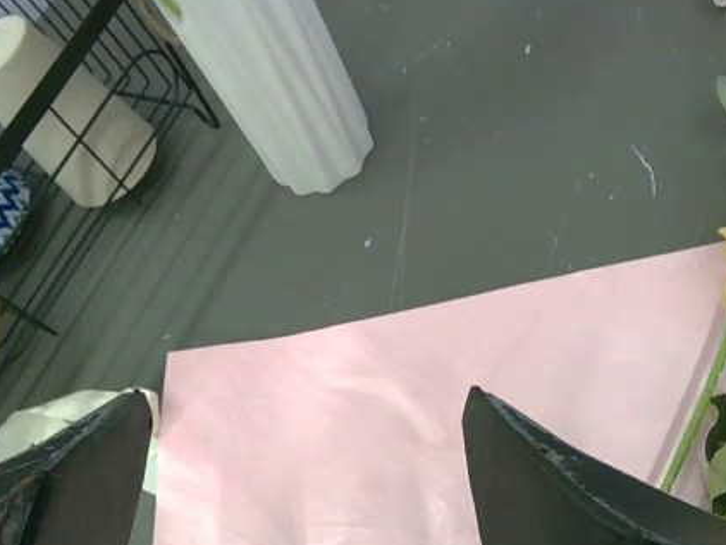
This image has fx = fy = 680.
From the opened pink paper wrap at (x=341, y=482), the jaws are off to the left as seen in the photo.
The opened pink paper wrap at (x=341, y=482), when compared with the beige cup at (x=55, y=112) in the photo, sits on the right.
